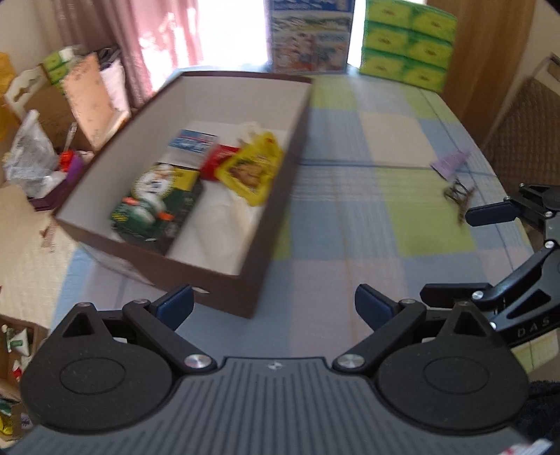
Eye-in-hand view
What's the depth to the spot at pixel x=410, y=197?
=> I'd say 37.5 cm.
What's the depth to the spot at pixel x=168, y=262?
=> I'd say 19.1 cm.
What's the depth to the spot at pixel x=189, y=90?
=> I'd say 42.7 cm.
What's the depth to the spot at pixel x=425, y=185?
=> I'd say 39.0 cm.
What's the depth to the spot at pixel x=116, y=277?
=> I'd say 30.3 cm.
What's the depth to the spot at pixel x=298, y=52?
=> I'd say 55.1 cm.
